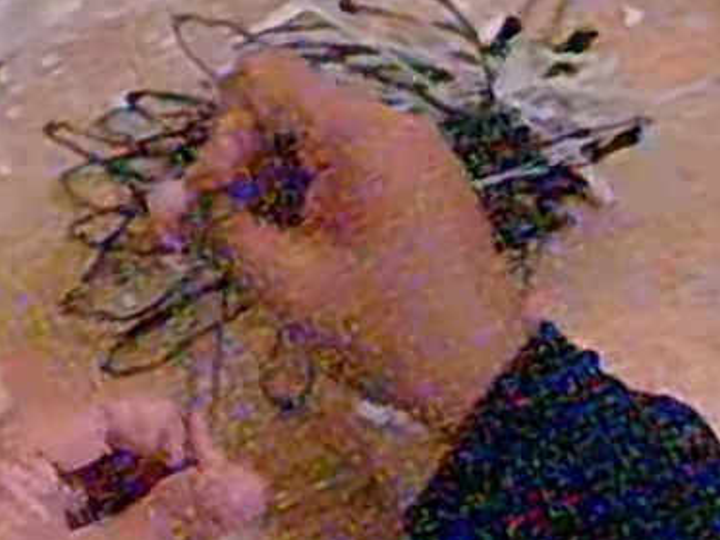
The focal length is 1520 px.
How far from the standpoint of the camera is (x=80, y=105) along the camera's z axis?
0.54 metres

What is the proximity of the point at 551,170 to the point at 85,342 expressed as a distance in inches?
6.55

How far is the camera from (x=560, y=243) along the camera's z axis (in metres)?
0.51

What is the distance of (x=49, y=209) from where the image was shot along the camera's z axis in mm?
519

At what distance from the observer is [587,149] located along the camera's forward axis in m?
0.52

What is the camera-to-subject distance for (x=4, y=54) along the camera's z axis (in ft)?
1.85

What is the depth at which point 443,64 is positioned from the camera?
526 millimetres

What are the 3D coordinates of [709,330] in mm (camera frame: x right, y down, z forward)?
(117, 20, 516)

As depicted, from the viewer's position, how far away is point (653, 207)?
1.725ft

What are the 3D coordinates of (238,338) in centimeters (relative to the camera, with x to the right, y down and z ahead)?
(-3.9, 2.2, 48.1)

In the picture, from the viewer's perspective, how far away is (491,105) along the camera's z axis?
1.693 ft

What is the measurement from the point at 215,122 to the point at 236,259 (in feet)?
0.17

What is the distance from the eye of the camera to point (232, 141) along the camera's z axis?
512 millimetres

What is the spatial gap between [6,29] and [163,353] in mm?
163

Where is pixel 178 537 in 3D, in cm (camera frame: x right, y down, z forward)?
(-5.4, 7.9, 44.8)

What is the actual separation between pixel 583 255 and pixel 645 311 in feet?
0.09
